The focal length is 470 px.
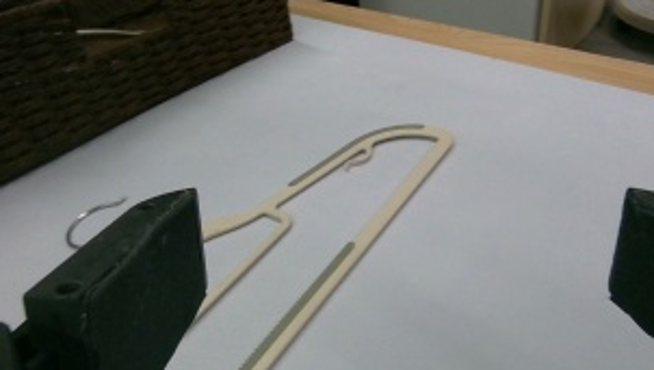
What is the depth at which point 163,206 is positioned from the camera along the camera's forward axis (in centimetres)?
8.7

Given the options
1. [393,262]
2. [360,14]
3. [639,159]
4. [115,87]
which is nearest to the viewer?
[393,262]

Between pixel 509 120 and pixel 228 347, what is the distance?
0.270 m

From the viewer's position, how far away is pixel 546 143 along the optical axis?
34.0 centimetres

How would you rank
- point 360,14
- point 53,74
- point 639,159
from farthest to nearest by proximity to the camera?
point 360,14
point 53,74
point 639,159

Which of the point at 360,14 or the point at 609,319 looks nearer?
the point at 609,319

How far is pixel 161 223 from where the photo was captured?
0.269ft

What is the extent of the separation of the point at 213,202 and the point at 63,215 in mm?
117

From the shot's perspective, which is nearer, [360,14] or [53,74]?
[53,74]

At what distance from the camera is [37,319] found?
2.48 inches

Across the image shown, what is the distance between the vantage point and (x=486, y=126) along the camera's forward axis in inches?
14.53

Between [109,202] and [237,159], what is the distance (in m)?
0.101

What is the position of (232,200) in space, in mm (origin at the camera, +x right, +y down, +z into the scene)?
(-68, 11, 352)

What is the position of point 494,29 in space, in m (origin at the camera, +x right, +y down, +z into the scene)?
(0.557, -0.517, 1.508)

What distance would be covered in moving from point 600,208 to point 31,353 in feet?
0.993

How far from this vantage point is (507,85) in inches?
16.28

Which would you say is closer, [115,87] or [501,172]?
[501,172]

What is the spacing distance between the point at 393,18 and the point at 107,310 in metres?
0.621

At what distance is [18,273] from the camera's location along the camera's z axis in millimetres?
330

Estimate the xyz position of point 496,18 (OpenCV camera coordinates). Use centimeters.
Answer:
(55.5, -54.4, 148.3)

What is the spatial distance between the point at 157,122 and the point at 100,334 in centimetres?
42.4

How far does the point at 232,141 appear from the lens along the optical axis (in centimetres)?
41.3

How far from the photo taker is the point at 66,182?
40.5cm
